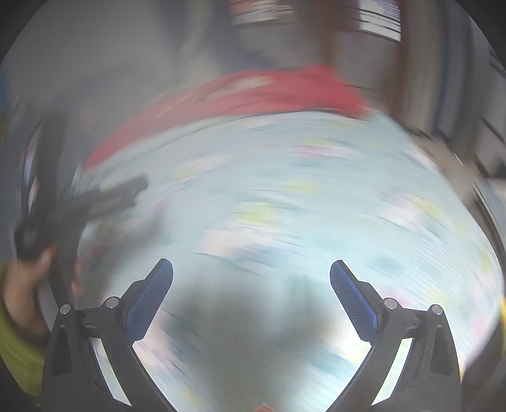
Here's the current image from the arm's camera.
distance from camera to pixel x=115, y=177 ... 35 cm
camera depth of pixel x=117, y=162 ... 38 cm
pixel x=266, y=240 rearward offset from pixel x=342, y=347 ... 8 cm
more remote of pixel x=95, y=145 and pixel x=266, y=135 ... pixel x=95, y=145
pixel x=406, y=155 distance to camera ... 29 cm
